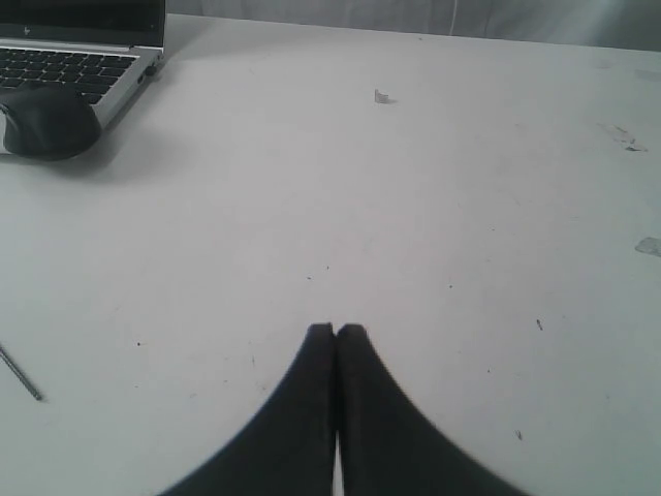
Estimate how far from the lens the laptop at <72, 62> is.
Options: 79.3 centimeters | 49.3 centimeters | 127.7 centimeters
49.3 centimeters
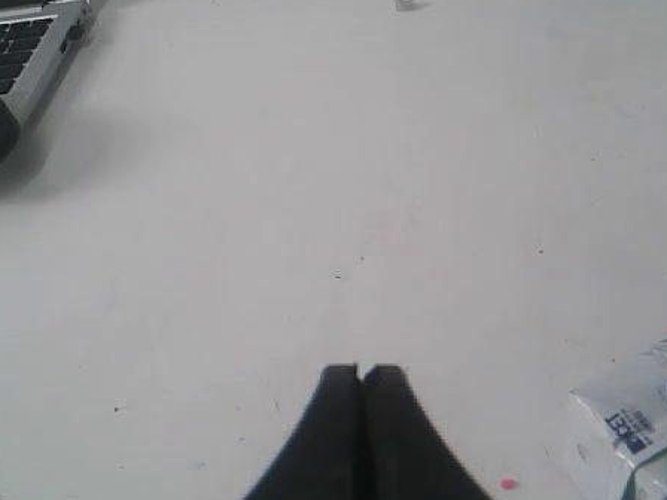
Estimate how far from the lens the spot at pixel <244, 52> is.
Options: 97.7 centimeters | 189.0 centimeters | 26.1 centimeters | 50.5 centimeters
50.5 centimeters
